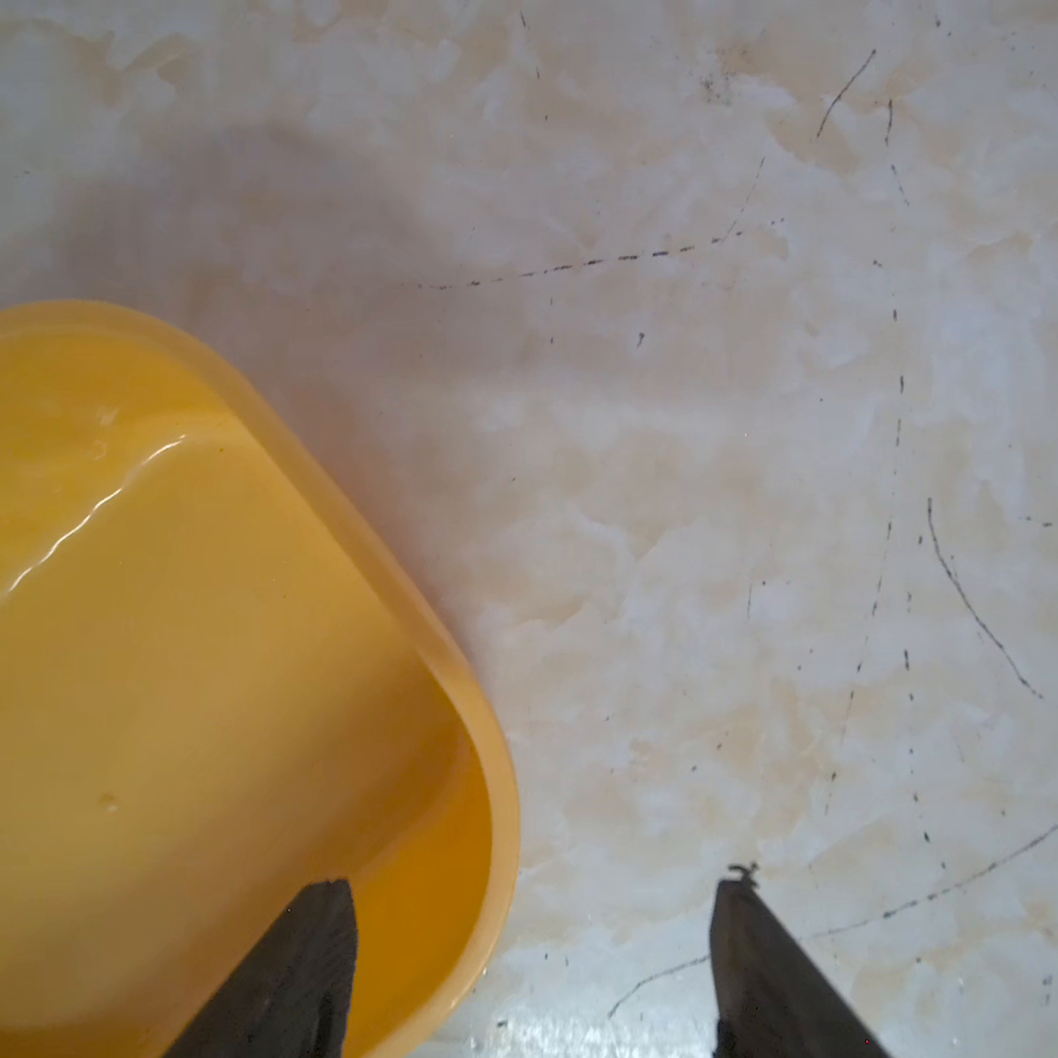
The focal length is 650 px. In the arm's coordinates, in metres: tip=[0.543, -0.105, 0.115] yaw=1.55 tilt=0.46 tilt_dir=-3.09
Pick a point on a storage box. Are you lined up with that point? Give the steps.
Storage box: pixel (500, 765)
Where the gripper would land: (521, 829)
Gap right in the image ≈ -0.004 m
Gap up in the image ≈ 0.012 m
Image right, in the arm's axes = (cos(yaw), sin(yaw)) = (cos(1.55), sin(1.55)) = (0.021, 1.000)
Image up, in the arm's axes = (-sin(yaw), cos(yaw)) = (-1.000, 0.021)
Move = gap right * image right + gap up * image up = -0.004 * (0.021, 1.000) + 0.012 * (-1.000, 0.021) = (-0.012, -0.004) m
Goal = tip + move = (0.543, -0.105) + (-0.012, -0.004) = (0.531, -0.109) m
Length of the move = sqrt((-0.012)^2 + (-0.004)^2) = 0.013 m
Lined up (within 0.02 m)? 0.013 < 0.02, so yes
